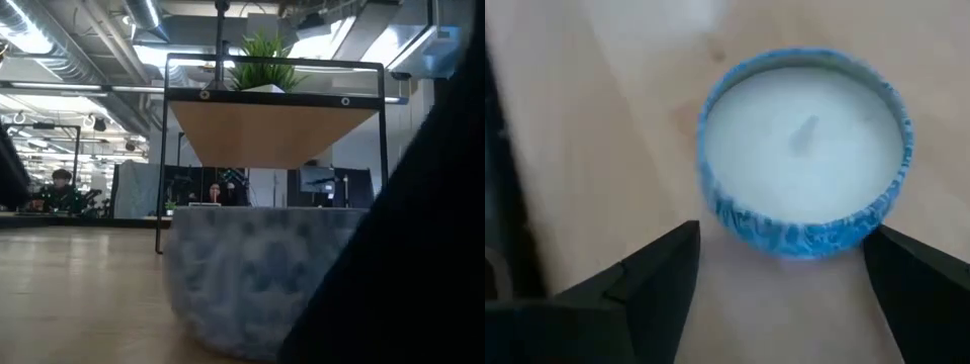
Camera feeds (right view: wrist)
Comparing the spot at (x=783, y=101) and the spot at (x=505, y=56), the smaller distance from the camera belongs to the spot at (x=783, y=101).
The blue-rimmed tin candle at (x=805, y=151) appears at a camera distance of 9.4 centimeters.
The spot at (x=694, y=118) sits 13.2 centimeters from the camera.
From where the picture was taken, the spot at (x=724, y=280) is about 10.6 centimeters away.
